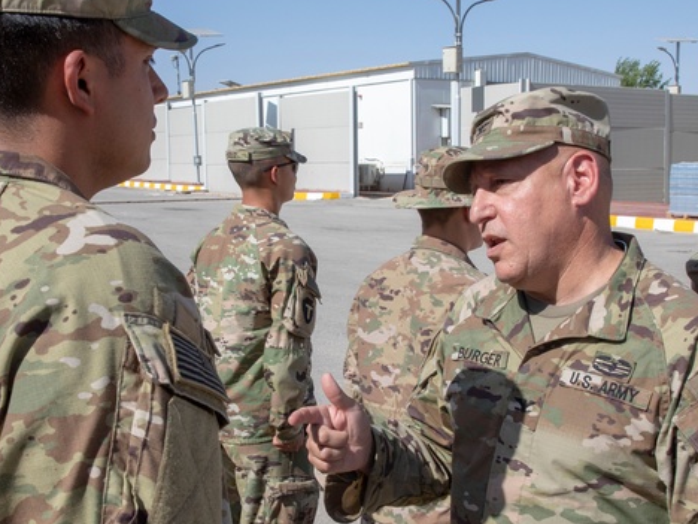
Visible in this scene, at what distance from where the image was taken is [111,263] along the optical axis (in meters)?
1.29

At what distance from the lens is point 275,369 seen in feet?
12.2

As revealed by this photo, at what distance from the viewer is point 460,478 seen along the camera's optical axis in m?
2.34

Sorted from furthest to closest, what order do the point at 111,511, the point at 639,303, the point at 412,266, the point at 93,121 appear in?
1. the point at 412,266
2. the point at 639,303
3. the point at 93,121
4. the point at 111,511

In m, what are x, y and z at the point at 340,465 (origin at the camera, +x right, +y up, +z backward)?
(-0.02, -0.42, -2.11)

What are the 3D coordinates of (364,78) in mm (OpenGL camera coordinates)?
(541, 6496, -36753)

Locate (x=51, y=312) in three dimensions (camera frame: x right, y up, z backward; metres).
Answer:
(-0.37, -0.06, -1.26)

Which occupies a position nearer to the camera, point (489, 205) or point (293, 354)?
point (489, 205)

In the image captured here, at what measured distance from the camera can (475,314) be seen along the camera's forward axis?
2.45m

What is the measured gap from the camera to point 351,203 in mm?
29428

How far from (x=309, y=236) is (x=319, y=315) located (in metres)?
8.75

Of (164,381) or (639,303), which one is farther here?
(639,303)

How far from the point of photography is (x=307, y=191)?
114 ft

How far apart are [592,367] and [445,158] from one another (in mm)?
1737

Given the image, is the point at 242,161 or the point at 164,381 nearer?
the point at 164,381

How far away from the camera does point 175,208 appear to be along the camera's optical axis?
26.9 metres

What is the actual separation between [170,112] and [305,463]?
4053cm

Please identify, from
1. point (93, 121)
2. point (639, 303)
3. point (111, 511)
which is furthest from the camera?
point (639, 303)

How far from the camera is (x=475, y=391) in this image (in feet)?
7.58

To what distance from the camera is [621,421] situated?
6.73 ft

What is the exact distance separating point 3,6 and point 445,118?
3353 centimetres

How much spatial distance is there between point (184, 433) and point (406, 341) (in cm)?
230

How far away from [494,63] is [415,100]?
12.2 meters
